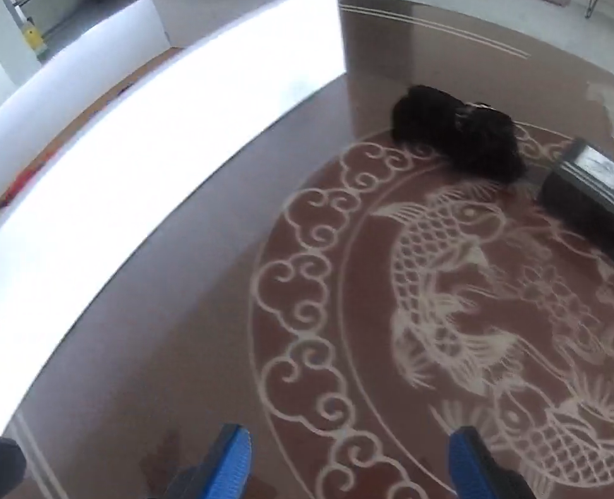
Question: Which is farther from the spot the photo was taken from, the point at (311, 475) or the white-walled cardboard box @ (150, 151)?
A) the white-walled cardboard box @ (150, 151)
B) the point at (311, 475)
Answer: A)

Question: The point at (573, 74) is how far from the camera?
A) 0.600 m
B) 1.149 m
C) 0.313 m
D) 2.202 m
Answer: C)

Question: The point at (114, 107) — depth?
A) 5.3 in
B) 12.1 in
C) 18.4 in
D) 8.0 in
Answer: D)

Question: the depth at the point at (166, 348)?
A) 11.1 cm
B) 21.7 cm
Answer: B)

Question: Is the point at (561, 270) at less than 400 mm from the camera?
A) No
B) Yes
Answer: B)

